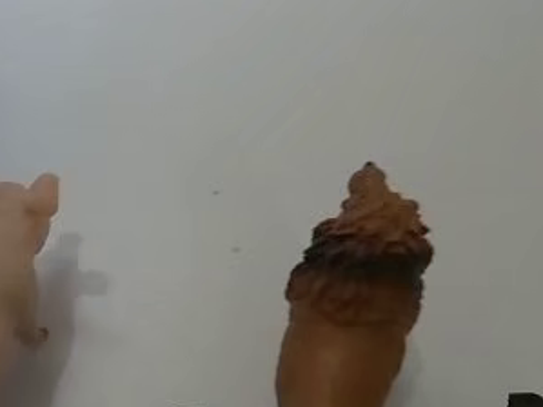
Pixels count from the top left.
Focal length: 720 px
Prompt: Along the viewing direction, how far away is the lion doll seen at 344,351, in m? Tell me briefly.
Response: 0.164 m or so.

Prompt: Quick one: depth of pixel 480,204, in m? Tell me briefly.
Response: I'd estimate 0.265 m.

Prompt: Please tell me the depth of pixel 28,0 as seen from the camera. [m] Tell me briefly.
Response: Somewhere near 0.310 m.

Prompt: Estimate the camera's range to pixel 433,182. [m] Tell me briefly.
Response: Somewhere near 0.269 m.

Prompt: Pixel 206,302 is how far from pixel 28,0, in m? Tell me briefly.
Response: About 0.162 m, straight-line.

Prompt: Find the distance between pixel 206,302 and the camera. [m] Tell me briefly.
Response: It's about 0.229 m away.

